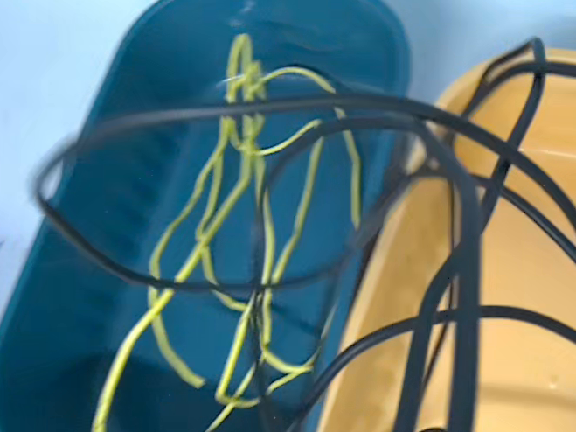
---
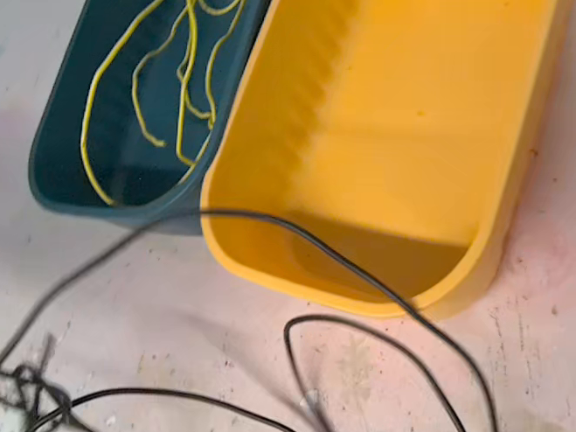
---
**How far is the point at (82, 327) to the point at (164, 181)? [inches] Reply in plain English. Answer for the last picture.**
Straight line: 4.4 in.

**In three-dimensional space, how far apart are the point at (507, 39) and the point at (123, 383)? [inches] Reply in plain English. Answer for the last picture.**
Roughly 12.5 in in a straight line.

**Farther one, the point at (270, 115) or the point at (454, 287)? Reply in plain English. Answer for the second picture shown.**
The point at (270, 115) lies farther out.

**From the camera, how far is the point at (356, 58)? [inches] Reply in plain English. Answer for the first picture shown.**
I'd say 12.9 in.

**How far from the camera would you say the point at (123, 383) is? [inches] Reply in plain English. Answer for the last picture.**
The point at (123, 383) sits about 15.9 in away.

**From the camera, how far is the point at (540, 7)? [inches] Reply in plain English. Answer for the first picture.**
13.1 in.

